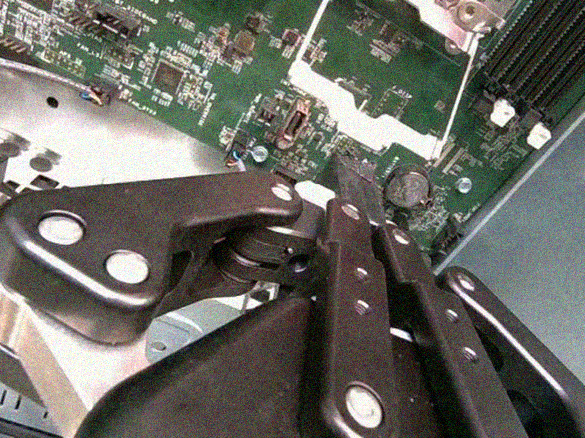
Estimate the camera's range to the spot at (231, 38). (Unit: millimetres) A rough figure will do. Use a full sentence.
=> From the lens, the spot at (231, 38) is about 193 mm away.
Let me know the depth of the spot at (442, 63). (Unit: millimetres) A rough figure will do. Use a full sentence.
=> The distance from the camera to the spot at (442, 63) is 193 mm.
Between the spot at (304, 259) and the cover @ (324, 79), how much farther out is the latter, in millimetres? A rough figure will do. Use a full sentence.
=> Seen from the camera, the cover @ (324, 79) lies further off than the spot at (304, 259) by about 84 mm.
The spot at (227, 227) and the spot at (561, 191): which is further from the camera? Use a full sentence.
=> Between the spot at (227, 227) and the spot at (561, 191), the object deeper in the scene is the spot at (561, 191).
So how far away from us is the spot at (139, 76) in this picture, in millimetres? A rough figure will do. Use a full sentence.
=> In camera coordinates, the spot at (139, 76) has a depth of 205 mm.
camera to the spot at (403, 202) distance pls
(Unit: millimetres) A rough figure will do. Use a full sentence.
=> The estimated depth of the spot at (403, 202) from the camera is 226 mm.
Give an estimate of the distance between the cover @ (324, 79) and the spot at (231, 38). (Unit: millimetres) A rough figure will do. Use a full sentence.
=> The segment joining the cover @ (324, 79) and the spot at (231, 38) has a length of 43 mm.
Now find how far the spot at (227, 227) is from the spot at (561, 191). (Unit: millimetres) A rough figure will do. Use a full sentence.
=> In the real scene, the spot at (561, 191) and the spot at (227, 227) are separated by 156 mm, point to point.
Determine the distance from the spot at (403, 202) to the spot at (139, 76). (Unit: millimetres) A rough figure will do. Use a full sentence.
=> Between the spot at (403, 202) and the spot at (139, 76), the distance is 136 mm.
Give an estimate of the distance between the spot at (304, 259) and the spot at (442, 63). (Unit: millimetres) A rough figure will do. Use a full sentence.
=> The vector from the spot at (304, 259) to the spot at (442, 63) has a length of 124 mm.
